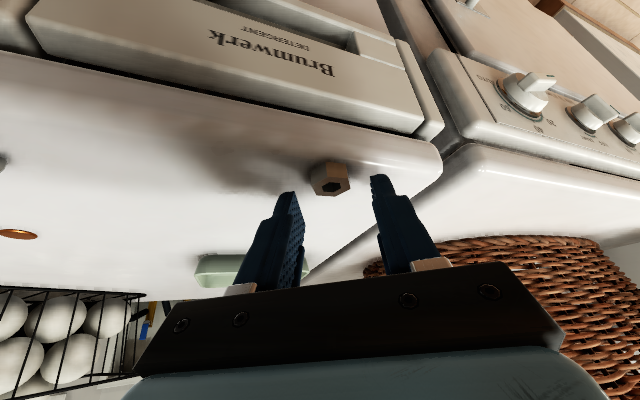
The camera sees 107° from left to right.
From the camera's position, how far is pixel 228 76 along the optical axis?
0.131 meters

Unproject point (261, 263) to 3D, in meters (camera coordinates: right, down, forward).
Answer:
(-0.023, 0.025, 0.095)

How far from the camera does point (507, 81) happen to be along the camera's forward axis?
0.788 ft

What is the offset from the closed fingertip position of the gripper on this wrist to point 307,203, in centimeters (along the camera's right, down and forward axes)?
(-2.0, 0.1, 3.8)

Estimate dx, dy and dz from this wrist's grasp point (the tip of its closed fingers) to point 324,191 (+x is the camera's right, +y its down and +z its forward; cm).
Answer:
(-0.7, -0.7, 0.2)

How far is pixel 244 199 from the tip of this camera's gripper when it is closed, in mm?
70

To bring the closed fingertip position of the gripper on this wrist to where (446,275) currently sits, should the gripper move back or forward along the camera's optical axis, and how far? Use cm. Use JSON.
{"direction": "back", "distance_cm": 9.3}

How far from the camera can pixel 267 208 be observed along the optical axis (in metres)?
0.193

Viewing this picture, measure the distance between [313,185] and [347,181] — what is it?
21 millimetres

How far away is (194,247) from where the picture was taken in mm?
260

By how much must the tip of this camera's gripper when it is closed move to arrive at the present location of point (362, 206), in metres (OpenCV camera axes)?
(0.027, 0.004, 0.053)

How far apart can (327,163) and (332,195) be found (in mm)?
25

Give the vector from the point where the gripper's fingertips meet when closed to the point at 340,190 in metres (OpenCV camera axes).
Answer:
(0.003, -0.008, 0.002)

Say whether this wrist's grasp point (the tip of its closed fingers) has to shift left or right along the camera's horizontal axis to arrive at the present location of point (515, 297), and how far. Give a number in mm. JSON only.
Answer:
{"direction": "right", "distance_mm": 32}

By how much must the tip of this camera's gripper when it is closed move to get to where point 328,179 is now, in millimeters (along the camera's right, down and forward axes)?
(-5, -14, -11)

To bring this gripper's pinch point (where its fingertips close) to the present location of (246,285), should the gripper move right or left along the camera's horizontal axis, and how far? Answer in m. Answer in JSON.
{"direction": "left", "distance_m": 0.036}

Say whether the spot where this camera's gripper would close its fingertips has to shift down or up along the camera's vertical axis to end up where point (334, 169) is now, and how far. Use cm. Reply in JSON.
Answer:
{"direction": "up", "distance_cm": 2.0}

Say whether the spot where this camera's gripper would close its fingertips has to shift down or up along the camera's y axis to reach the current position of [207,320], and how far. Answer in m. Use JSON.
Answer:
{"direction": "down", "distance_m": 0.032}

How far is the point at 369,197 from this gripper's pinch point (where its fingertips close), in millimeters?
49

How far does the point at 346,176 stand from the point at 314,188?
2.2 centimetres
